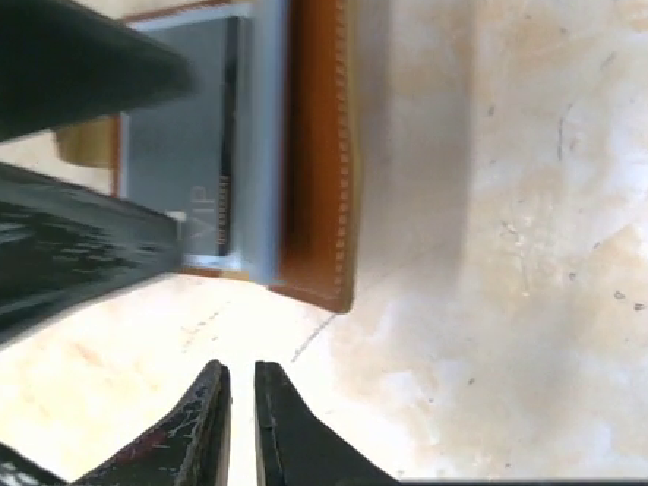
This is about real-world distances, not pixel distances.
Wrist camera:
Prompt: Can you estimate how far point column 51, row 0 is from point column 120, row 170? No need to be exact. Use a full sentence.
Response: Between point column 120, row 170 and point column 51, row 0, the distance is 0.09 metres.

Prompt: Camera-to-point column 247, row 397 range? No need to be exact. Use a full sentence.
Response: As far as I can tell, point column 247, row 397 is 0.24 metres from the camera.

Prompt: Compared to point column 51, row 0, how much farther from the lens is point column 120, row 170? No need to be exact. Use a full sentence.
Response: Point column 120, row 170 is more remote from the camera than point column 51, row 0 by 0.08 metres.

Prompt: Quick check: how far is point column 521, row 60 from point column 372, row 290? No need to be exact. Use a full sentence.
Response: The direct distance between point column 521, row 60 and point column 372, row 290 works out to 0.08 metres.

